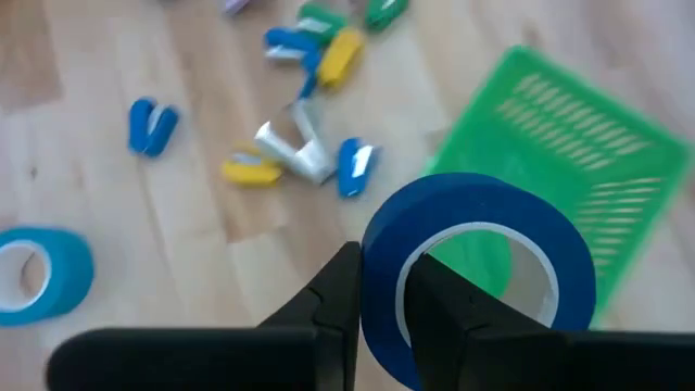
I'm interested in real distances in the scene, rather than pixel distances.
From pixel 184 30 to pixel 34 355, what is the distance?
25.0 centimetres

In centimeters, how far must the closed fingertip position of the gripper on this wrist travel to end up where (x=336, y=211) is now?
13.5

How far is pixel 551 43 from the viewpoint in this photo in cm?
25.7

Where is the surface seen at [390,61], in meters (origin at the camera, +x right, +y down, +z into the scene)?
(0.031, -0.100, 0.259)

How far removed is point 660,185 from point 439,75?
0.482 ft

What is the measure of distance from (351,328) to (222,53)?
0.254m

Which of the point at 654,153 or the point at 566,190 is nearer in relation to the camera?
the point at 654,153

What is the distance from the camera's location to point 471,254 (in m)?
0.226

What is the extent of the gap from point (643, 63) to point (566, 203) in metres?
0.122

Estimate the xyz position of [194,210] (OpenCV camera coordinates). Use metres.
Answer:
(-0.107, 0.009, 0.246)

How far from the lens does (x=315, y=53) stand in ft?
0.803

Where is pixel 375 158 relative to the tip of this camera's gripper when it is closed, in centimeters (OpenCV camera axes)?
(0.8, -4.5, 12.8)

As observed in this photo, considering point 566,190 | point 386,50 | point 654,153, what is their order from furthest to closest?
point 386,50, point 566,190, point 654,153

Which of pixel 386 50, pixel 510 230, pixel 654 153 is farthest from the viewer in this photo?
pixel 386 50

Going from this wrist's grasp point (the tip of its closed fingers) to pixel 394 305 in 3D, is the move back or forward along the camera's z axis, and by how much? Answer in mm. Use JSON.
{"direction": "back", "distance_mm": 18}

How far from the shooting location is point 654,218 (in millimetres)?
183

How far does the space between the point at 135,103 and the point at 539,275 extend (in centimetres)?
26.1

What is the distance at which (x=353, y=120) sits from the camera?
253mm

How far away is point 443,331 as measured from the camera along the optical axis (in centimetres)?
6.8

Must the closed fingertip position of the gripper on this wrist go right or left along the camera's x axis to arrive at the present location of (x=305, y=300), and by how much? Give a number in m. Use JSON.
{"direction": "left", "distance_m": 0.019}

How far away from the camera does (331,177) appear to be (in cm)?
24.6

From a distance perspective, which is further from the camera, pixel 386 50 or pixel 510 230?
pixel 386 50

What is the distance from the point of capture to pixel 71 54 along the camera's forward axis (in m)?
0.267

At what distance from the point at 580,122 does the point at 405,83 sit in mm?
114

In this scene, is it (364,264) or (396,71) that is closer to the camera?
(364,264)

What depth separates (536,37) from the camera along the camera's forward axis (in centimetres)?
25.8

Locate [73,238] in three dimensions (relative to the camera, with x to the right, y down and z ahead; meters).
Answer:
(-0.187, 0.028, 0.238)
